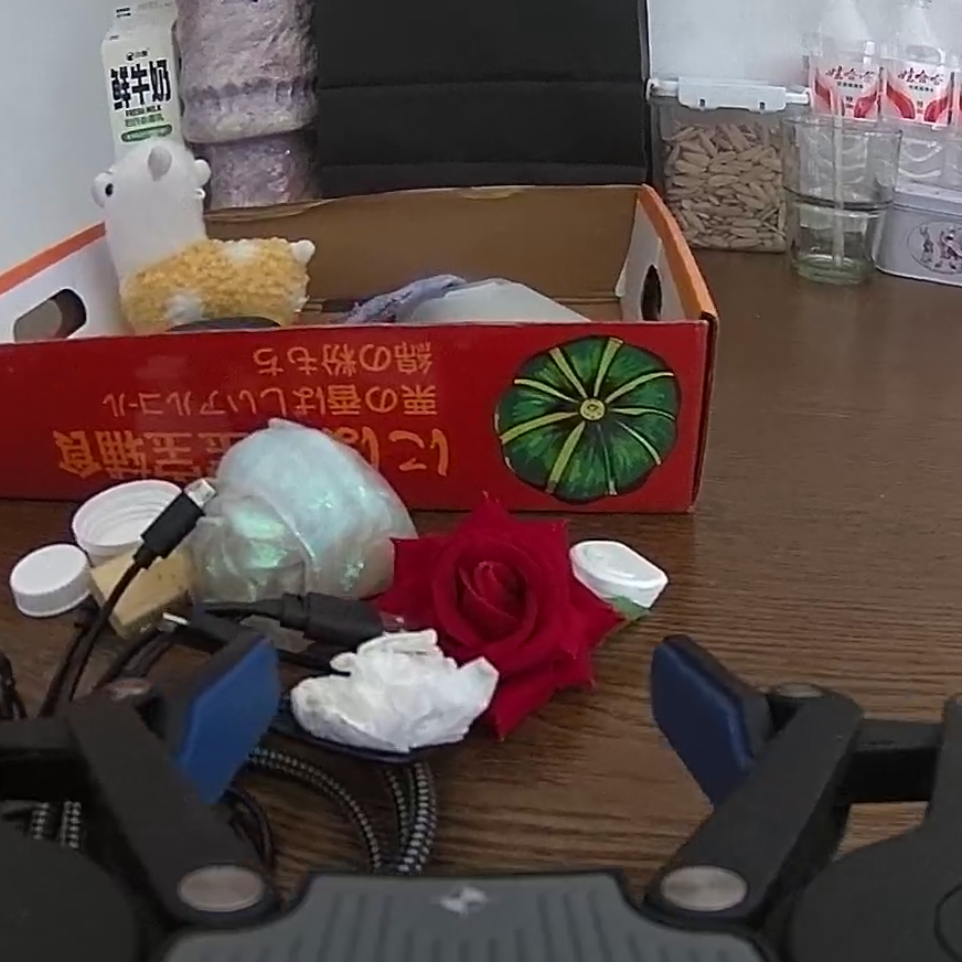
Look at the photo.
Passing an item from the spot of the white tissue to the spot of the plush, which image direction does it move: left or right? Left
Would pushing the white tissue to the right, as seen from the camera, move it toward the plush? No
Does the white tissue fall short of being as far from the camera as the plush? Yes
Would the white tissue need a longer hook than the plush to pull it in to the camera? No
